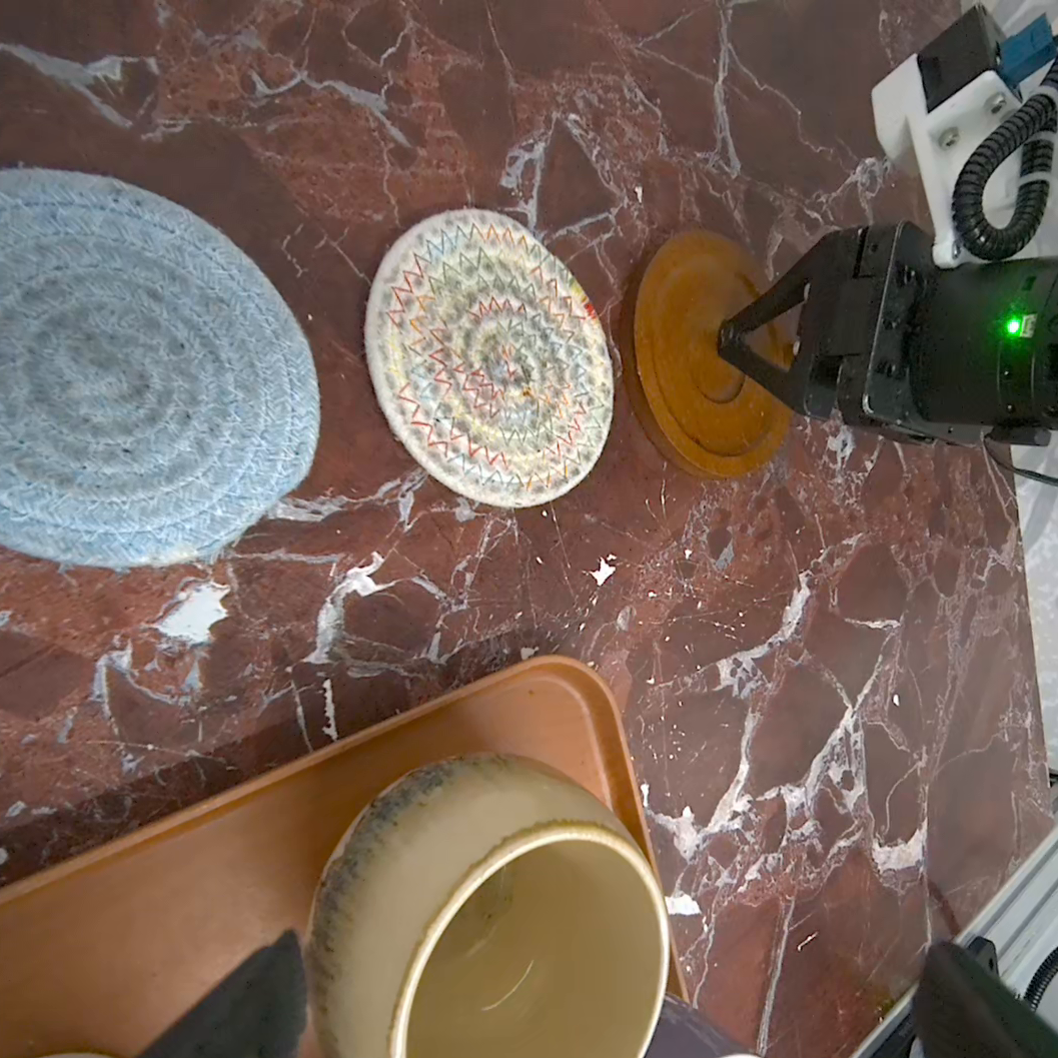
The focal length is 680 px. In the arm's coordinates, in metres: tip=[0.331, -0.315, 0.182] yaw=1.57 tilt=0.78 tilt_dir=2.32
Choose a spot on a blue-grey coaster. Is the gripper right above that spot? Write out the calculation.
Blue-grey coaster: at (74, 347)
Where the gripper would land: (310, 775)
Gap right in the image: about -0.065 m
Gap up in the image: about 0.120 m
Image right, in the arm's axes = (cos(yaw), sin(yaw)) = (cos(1.57), sin(1.57)) = (0.001, 1.000)
Image up, in the arm's axes = (-sin(yaw), cos(yaw)) = (-1.000, 0.001)
Move = gap right * image right + gap up * image up = -0.065 * (0.001, 1.000) + 0.120 * (-1.000, 0.001) = (-0.120, -0.065) m
Target = tip + move = (0.331, -0.315) + (-0.120, -0.065) = (0.211, -0.380) m
Distance to move = sqrt((-0.120)^2 + (-0.065)^2) = 0.136 m
Lined up (within 0.02 m)? 0.136 >= 0.02, so no
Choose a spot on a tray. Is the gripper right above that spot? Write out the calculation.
Tray: at (74, 961)
Where the gripper would land: (310, 775)
Gap right in the image: about -0.062 m
Gap up in the image: about -0.042 m
Image right, in the arm's axes = (cos(yaw), sin(yaw)) = (cos(1.57), sin(1.57)) = (0.001, 1.000)
Image up, in the arm's axes = (-sin(yaw), cos(yaw)) = (-1.000, 0.001)
Move = gap right * image right + gap up * image up = -0.062 * (0.001, 1.000) + (-0.042) * (-1.000, 0.001) = (0.042, -0.062) m
Target = tip + move = (0.331, -0.315) + (0.042, -0.062) = (0.373, -0.377) m
Distance to move = sqrt(0.042^2 + (-0.062)^2) = 0.075 m
Lined up (within 0.02 m)? 0.075 >= 0.02, so no
